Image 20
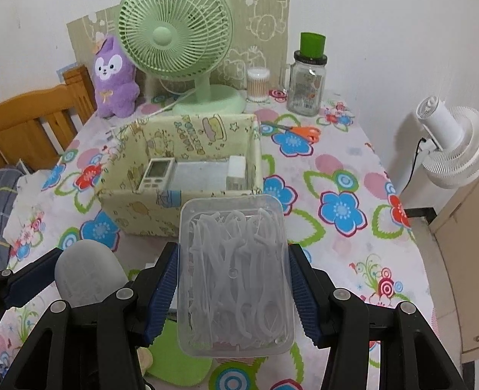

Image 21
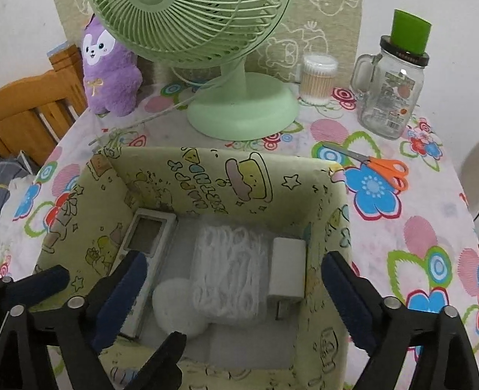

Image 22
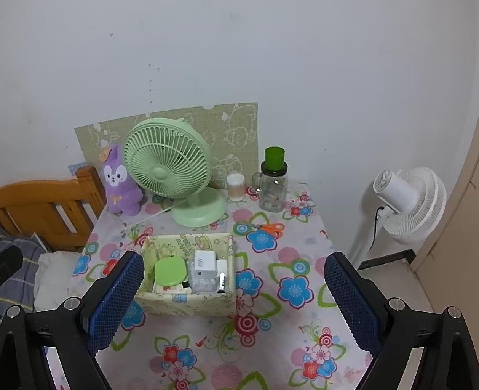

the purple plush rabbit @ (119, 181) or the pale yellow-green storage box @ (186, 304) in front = pale yellow-green storage box
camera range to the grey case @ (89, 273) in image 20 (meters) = 0.108
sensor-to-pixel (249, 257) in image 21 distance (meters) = 0.187
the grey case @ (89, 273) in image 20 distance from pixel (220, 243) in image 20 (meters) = 0.079
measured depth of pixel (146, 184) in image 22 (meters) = 0.531
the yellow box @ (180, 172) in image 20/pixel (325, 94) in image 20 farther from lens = pixel (325, 94) in image 20
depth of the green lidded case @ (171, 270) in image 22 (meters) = 0.486
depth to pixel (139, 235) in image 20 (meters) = 0.316
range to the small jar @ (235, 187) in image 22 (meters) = 0.703
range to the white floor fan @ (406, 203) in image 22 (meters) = 0.649
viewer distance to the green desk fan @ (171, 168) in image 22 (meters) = 0.485
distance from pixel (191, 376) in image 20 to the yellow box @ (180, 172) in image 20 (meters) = 0.303
